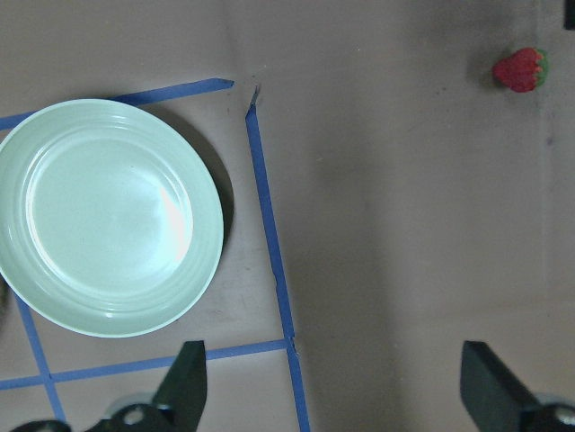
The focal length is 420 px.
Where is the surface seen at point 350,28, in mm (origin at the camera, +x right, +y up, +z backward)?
(48, 150, -331)

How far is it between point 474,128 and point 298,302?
0.213 metres

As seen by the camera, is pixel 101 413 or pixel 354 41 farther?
pixel 101 413

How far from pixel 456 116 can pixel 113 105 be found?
27.6 cm

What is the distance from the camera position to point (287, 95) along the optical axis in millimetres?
341

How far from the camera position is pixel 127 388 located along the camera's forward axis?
395mm

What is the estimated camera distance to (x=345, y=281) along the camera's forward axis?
0.375 meters

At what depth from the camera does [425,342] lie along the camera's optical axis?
38.7cm

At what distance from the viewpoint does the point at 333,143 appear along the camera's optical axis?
34.9cm

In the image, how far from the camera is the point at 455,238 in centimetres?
36.7

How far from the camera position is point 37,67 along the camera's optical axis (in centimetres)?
33.6

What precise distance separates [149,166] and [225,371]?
0.201 m

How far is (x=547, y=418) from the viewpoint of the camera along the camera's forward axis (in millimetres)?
100

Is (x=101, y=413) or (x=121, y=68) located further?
(x=101, y=413)

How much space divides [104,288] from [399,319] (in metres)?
0.268

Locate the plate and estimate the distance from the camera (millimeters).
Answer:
(109, 217), 360 millimeters

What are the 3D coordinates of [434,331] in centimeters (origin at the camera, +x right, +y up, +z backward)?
(13.3, -10.5, -38.5)
